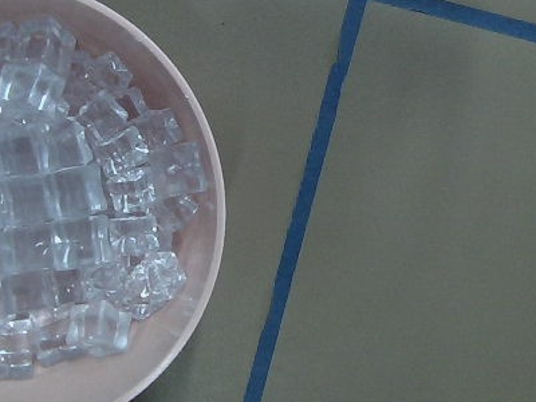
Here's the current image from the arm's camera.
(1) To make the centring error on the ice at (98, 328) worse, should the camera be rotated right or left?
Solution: Right
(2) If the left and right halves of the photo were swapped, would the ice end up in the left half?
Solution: No
